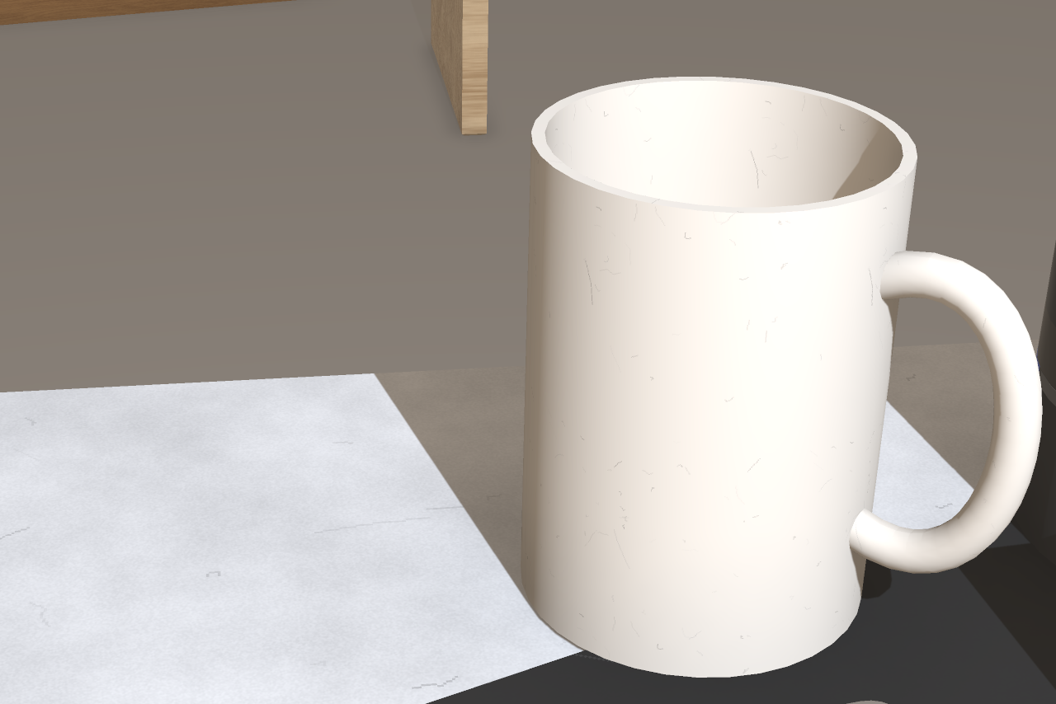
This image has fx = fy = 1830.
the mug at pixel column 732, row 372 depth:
38 centimeters
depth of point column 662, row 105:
43 centimeters
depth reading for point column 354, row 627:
43 centimeters
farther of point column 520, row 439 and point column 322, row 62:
Point column 322, row 62
